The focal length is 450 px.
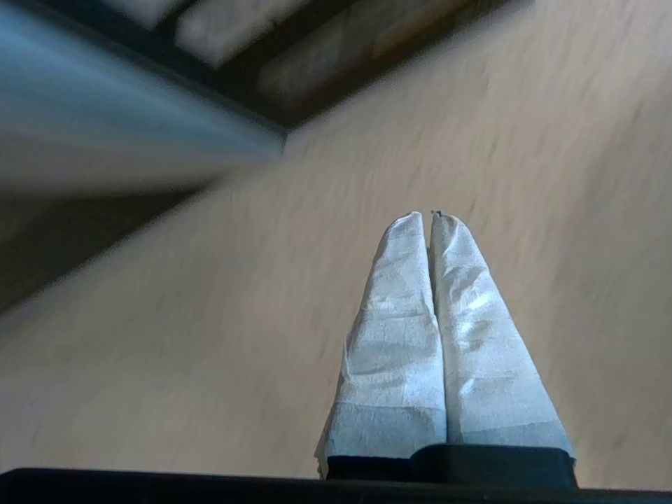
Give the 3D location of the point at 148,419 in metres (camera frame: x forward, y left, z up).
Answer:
(0.264, 0.105, -0.094)

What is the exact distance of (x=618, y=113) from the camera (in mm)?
147

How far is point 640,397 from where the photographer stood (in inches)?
5.42

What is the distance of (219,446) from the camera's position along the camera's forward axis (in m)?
0.234

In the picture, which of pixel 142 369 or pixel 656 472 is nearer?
pixel 656 472

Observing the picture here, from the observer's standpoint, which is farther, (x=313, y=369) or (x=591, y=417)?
(x=313, y=369)

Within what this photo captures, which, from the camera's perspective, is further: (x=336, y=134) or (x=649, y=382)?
(x=336, y=134)

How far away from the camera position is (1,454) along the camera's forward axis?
1.113 feet

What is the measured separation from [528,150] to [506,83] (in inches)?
1.13

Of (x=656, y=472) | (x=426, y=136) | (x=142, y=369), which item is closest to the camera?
(x=656, y=472)

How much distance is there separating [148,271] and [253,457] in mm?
123

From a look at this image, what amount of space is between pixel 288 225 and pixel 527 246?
111 mm

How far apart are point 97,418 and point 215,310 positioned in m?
0.118

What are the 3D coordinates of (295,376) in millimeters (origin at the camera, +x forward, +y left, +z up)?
(211, 18, -58)

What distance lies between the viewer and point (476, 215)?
17.3 cm

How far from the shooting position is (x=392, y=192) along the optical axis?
0.632ft

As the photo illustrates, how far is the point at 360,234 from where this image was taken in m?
0.200

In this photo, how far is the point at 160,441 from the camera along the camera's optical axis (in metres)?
0.257

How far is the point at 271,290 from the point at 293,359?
0.035 meters

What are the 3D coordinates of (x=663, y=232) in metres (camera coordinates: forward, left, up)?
(0.137, -0.108, 0.007)

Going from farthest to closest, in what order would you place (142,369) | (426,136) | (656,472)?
(142,369) → (426,136) → (656,472)

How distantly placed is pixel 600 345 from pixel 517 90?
0.324ft

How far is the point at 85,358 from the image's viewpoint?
0.982 feet
